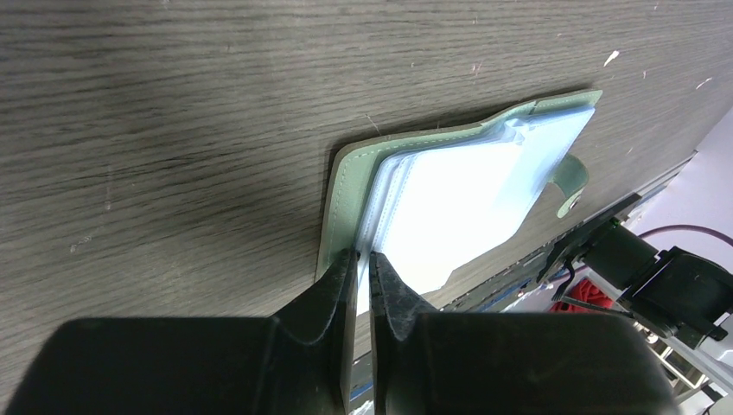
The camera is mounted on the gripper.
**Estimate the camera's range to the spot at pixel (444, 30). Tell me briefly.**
The camera is separated from the spot at pixel (444, 30) by 11 cm.

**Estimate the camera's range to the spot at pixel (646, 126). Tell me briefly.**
The camera is separated from the spot at pixel (646, 126) by 31 cm.

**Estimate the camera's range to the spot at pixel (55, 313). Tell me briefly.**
The camera is separated from the spot at pixel (55, 313) by 9 cm.

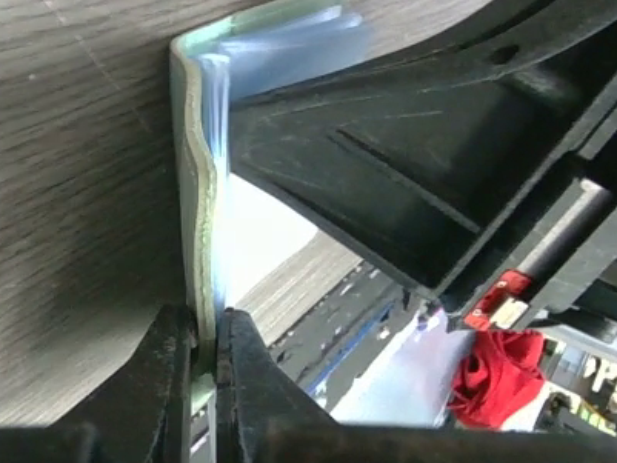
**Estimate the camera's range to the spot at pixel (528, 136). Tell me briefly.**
The camera is separated from the spot at pixel (528, 136) by 18 cm.

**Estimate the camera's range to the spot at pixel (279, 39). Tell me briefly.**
The camera is separated from the spot at pixel (279, 39) by 20 cm.

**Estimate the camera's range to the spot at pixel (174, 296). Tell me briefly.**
The camera is separated from the spot at pixel (174, 296) by 22 cm.

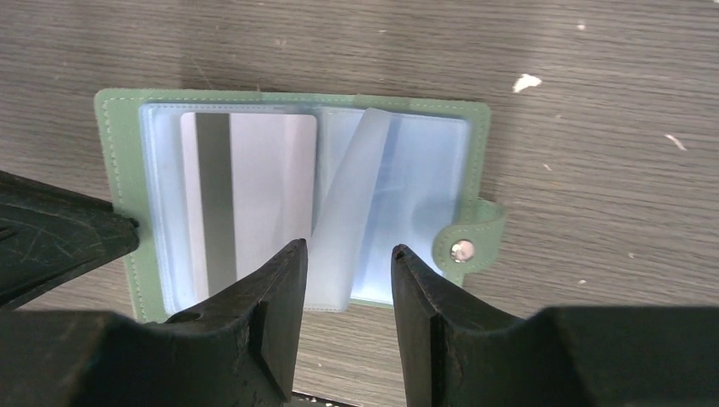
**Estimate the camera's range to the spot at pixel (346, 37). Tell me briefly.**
The camera is separated from the spot at pixel (346, 37) by 16 cm.

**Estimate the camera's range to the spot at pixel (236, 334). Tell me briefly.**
The camera is separated from the spot at pixel (236, 334) by 6 cm.

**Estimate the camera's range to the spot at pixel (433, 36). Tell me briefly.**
The camera is separated from the spot at pixel (433, 36) by 15 cm.

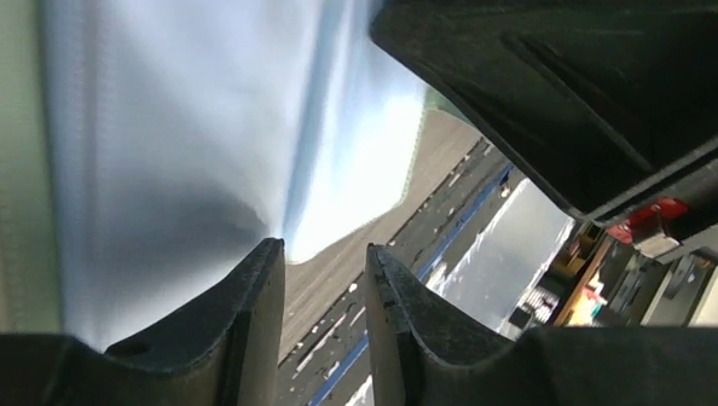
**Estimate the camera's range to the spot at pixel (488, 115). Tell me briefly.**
The camera is separated from the spot at pixel (488, 115) by 15 cm.

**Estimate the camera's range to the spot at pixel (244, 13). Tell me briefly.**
The camera is separated from the spot at pixel (244, 13) by 11 cm.

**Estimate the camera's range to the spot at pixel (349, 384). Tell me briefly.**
The camera is separated from the spot at pixel (349, 384) by 31 cm.

